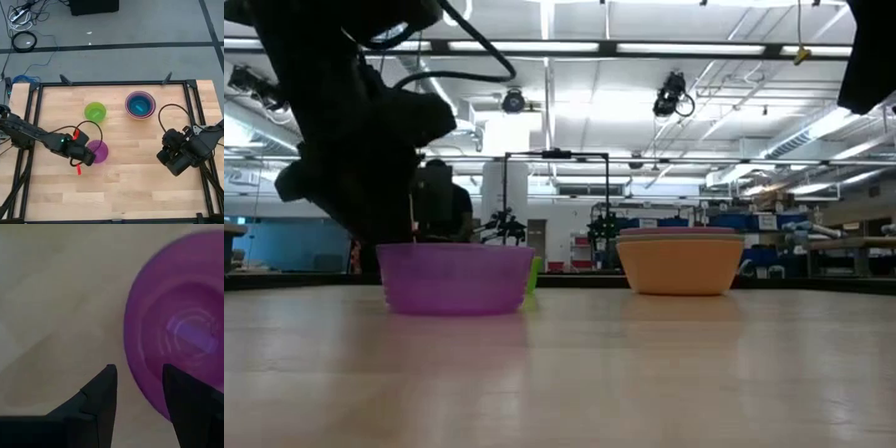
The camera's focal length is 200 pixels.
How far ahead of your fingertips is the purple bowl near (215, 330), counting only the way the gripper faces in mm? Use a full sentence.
Projected onto the approach axis, the distance from the fingertips to the purple bowl near (215, 330) comes to 50 mm.
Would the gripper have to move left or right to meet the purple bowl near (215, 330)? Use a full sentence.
For alignment with the purple bowl near (215, 330), the direction of travel is right.
